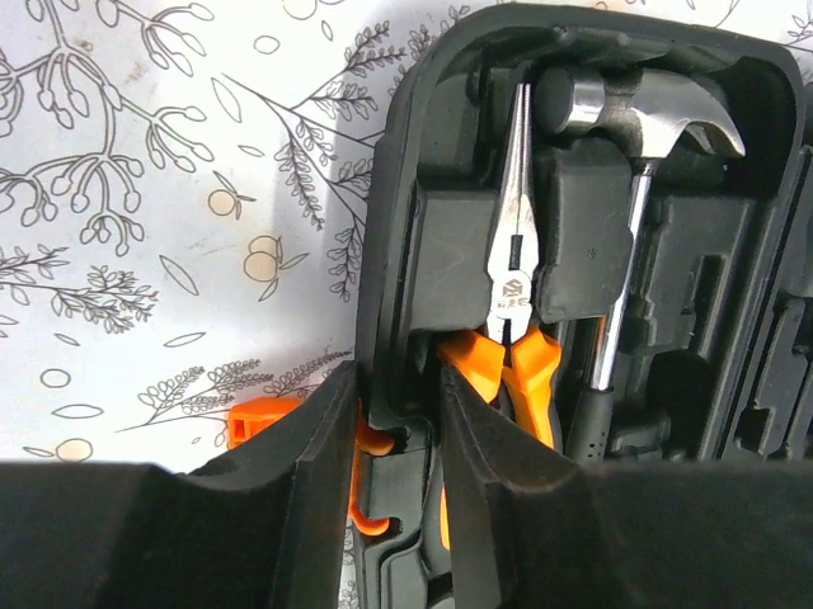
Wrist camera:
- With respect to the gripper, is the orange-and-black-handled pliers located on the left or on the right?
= right
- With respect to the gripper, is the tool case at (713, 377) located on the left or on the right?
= right
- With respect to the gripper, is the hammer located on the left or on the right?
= right
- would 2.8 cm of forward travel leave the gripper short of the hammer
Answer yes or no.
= yes
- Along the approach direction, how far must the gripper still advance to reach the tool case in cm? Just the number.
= 2.0
